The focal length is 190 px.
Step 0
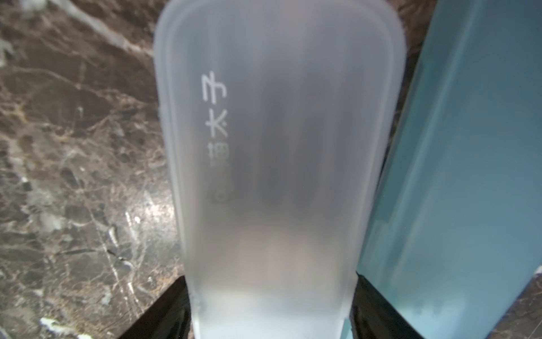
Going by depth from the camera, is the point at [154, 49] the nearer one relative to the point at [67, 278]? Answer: yes
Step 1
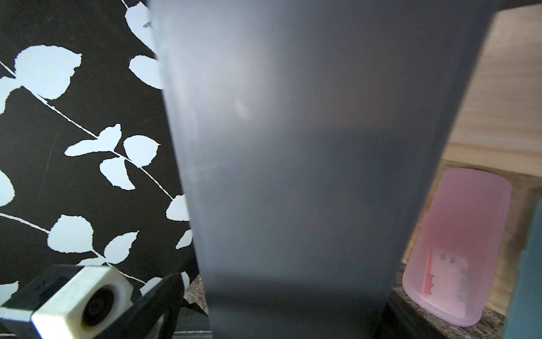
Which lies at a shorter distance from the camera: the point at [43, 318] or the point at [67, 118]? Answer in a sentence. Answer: Of the point at [43, 318] and the point at [67, 118], the one in front from the camera's view is the point at [43, 318].
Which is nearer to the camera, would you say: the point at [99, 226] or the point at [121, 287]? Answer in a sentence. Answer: When the point at [99, 226] and the point at [121, 287] are compared by distance to the camera, the closer is the point at [121, 287].
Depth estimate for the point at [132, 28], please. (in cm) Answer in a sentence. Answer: The distance between the camera and the point at [132, 28] comes out to 42.2 centimeters.
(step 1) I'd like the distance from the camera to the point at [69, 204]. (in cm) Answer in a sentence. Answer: The point at [69, 204] lies at roughly 43.4 centimeters from the camera.
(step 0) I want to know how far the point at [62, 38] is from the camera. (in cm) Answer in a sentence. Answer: From where the picture was taken, the point at [62, 38] is about 6.9 centimeters away.
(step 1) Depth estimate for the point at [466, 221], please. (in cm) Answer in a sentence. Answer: The point at [466, 221] lies at roughly 26.2 centimeters from the camera.
